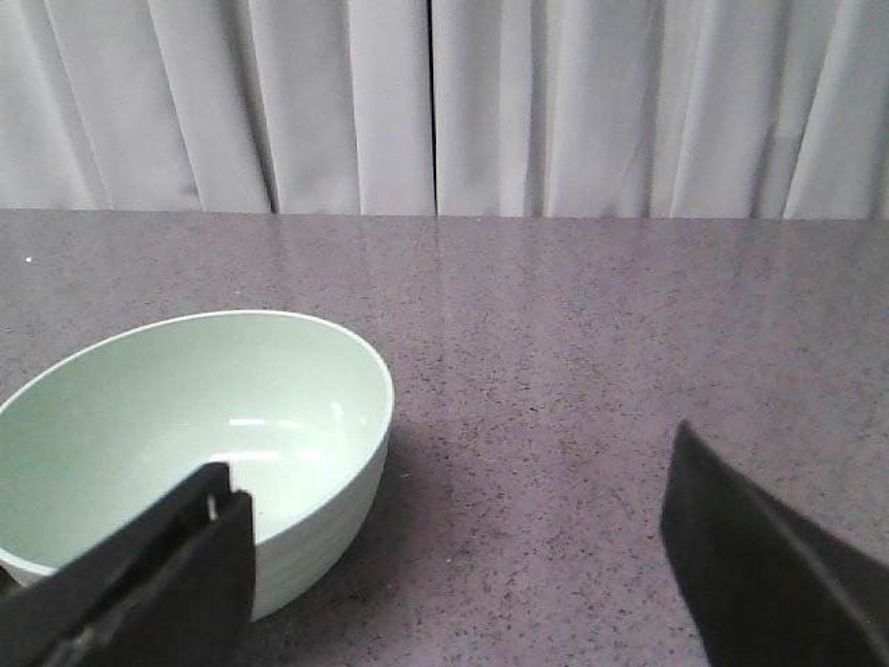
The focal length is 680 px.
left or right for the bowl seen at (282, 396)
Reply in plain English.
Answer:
Left, as far as I can tell.
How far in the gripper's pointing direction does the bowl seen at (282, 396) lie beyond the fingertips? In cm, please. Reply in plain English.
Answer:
Approximately 28.9 cm.
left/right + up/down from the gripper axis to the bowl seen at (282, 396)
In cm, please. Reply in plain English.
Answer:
It's 10.5 cm to the left and 12.7 cm down in the gripper's frame.
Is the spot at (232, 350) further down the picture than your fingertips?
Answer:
No.
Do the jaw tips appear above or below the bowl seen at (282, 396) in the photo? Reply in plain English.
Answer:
The jaw tips appear below the bowl seen at (282, 396) in the photo.
